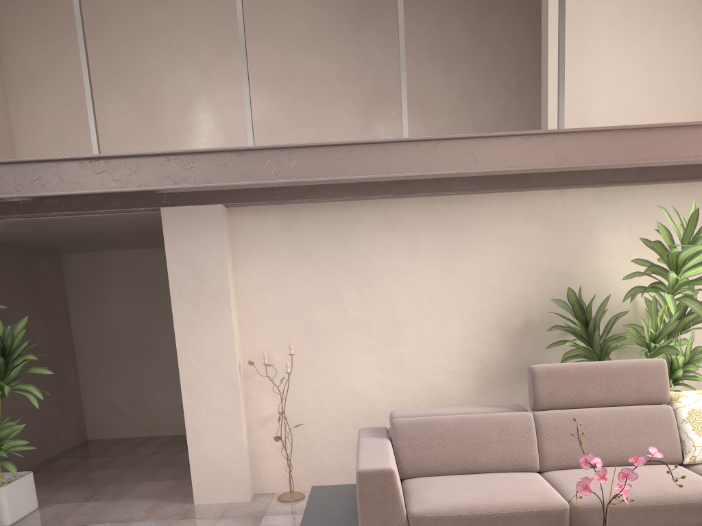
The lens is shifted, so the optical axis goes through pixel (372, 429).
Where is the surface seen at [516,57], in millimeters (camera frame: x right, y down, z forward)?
(1323, -3406, 5690)

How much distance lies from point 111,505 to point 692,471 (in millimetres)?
3829

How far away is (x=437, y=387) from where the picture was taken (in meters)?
4.46

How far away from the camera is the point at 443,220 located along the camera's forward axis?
423 centimetres

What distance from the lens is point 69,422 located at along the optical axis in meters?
6.59

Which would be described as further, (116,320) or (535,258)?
(116,320)

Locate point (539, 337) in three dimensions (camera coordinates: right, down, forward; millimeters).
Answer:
(1182, -644, 4397)

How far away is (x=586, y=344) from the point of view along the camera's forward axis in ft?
13.4

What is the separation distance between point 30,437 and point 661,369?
5.38 metres

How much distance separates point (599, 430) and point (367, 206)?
214cm

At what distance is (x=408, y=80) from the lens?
572cm

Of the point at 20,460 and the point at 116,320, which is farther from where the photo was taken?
the point at 116,320

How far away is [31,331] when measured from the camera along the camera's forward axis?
19.5 feet

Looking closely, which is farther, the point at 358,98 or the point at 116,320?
the point at 116,320

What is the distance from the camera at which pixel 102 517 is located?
4261mm

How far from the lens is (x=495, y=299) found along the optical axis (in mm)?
4340

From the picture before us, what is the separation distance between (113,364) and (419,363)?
3.99 m

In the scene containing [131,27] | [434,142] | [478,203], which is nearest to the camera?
[434,142]

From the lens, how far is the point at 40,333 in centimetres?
609

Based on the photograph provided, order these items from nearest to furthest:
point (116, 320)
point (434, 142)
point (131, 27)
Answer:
point (434, 142), point (131, 27), point (116, 320)

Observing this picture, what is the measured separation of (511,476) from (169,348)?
15.4 feet

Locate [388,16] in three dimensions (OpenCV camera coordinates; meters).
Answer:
(0.15, -3.73, 5.62)

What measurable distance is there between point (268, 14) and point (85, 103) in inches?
73.7
